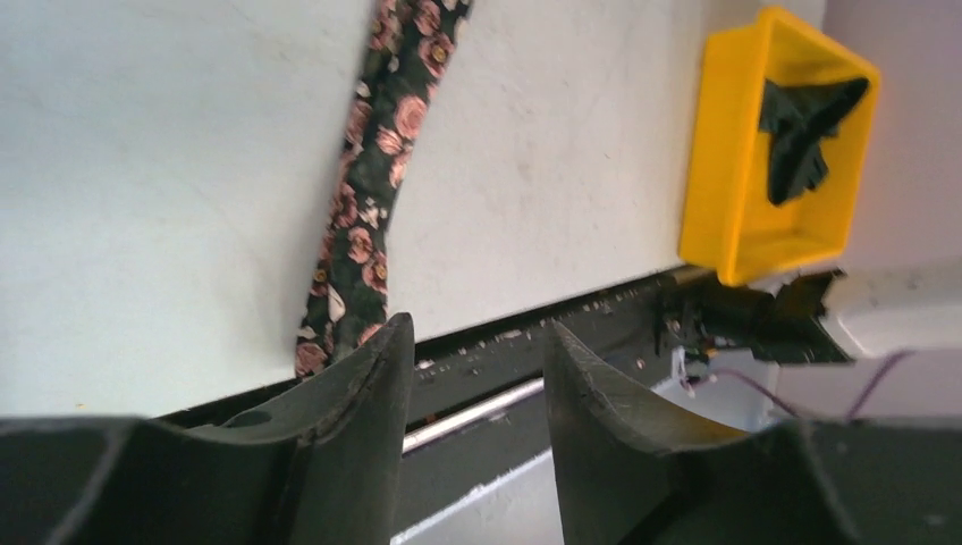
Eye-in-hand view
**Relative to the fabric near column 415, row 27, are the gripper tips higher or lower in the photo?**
lower

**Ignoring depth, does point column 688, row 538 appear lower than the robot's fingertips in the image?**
yes

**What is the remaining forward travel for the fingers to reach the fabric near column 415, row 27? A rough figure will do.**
18 centimeters

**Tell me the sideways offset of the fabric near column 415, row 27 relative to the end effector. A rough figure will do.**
left 3 centimeters

